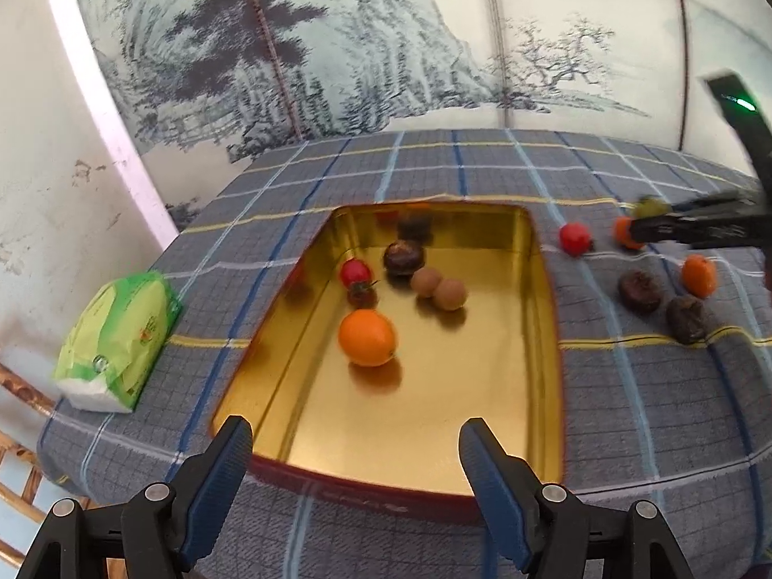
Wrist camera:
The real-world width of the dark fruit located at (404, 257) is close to 3 cm.
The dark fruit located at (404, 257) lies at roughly 28 cm from the camera.
